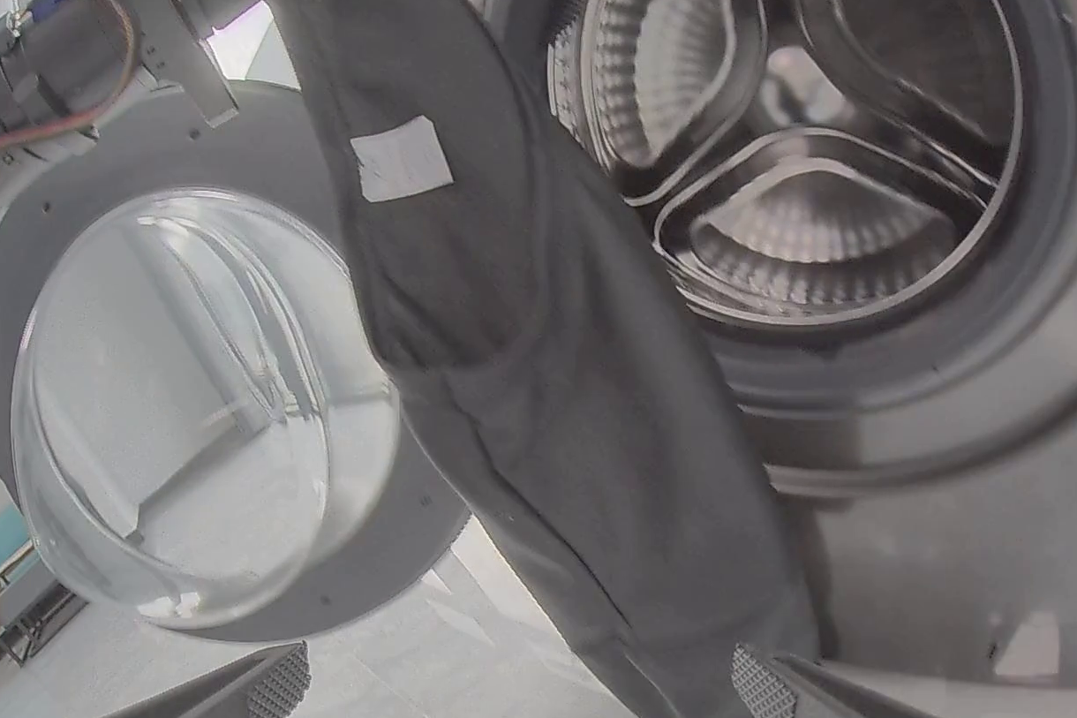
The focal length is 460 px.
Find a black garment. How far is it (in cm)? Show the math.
Position in the image: (534, 336)
Opposite edges: (399, 388), (648, 247)
Span in pixels = sqrt((648 - 399)**2 + (388 - 247)**2) = 286 px
True span ~ 9.2 cm
Depth = focal length * true span / span in pixels = 460 * 9.2 / 286 = 14.8 cm
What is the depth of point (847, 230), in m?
0.391
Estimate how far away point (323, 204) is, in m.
0.278
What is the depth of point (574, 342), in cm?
14.3
